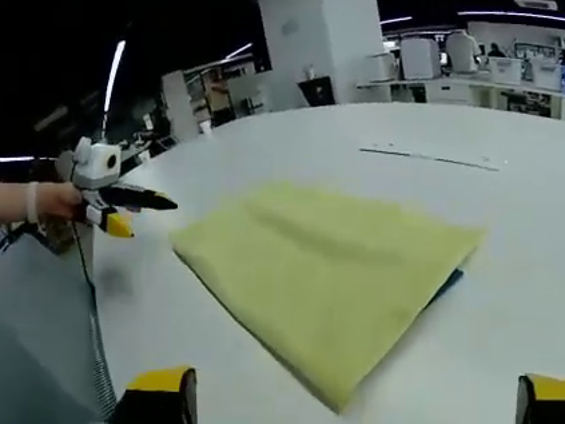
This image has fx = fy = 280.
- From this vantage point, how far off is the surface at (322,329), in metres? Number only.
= 0.202
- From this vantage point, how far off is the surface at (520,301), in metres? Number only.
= 0.152
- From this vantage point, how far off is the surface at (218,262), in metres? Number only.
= 0.333
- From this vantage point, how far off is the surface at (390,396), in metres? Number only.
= 0.136
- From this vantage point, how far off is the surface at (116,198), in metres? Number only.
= 0.390
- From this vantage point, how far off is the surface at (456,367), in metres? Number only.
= 0.135
